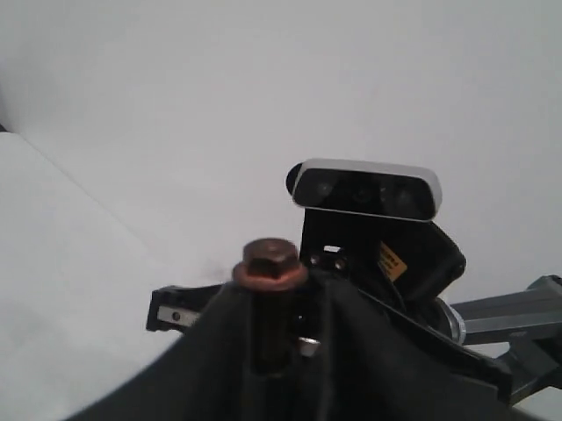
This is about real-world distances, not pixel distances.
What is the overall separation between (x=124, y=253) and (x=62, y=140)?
0.22 metres

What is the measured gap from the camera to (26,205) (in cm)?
58.0

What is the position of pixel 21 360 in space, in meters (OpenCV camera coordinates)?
(-0.235, 0.152, 0.395)

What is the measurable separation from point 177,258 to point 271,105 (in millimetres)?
302

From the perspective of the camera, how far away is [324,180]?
0.24 metres

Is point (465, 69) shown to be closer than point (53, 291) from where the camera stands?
No

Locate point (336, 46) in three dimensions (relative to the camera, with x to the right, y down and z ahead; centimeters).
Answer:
(8.4, -22.4, 66.8)

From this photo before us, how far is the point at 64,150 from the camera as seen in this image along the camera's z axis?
2.349ft

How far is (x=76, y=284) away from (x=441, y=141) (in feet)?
1.83

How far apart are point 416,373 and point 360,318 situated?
2.1 cm

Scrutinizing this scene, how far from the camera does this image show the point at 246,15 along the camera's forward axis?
26.19 inches

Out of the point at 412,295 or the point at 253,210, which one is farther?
the point at 253,210

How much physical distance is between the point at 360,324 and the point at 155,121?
66.3 cm

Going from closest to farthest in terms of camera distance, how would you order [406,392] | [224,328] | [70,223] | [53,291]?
[406,392] → [224,328] → [53,291] → [70,223]

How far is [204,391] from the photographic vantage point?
0.07 meters

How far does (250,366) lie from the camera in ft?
0.41

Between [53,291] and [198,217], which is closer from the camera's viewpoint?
[53,291]

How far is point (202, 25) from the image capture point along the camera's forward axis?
2.200 feet

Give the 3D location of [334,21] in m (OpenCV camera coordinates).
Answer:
(0.080, -0.259, 0.662)

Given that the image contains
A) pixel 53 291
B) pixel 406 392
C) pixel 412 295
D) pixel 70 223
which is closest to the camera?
pixel 406 392

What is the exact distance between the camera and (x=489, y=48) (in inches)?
26.05

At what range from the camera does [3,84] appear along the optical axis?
2.304ft

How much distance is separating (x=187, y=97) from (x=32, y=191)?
261 mm
